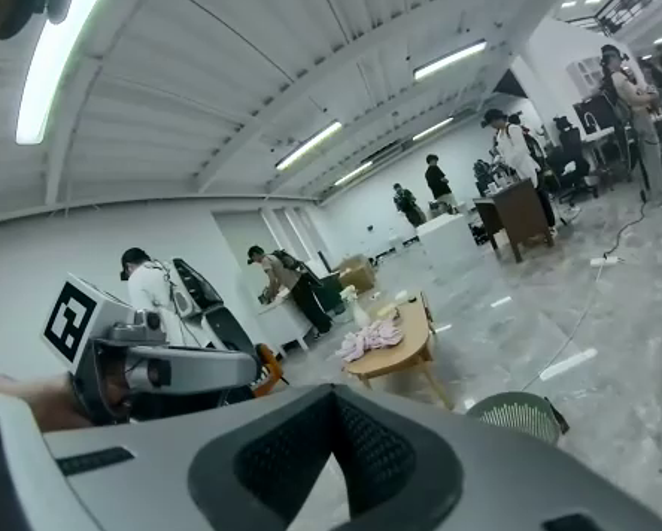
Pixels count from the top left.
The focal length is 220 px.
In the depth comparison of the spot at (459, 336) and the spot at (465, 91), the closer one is the spot at (459, 336).
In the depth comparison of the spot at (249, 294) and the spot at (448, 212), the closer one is the spot at (249, 294).
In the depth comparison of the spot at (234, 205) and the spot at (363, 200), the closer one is the spot at (234, 205).
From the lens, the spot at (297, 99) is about 7.4ft away.
